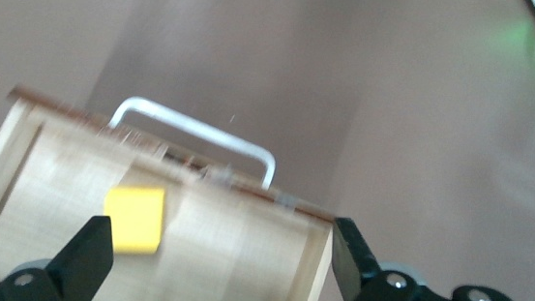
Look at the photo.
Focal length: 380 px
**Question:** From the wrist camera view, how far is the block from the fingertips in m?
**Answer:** About 0.220 m.

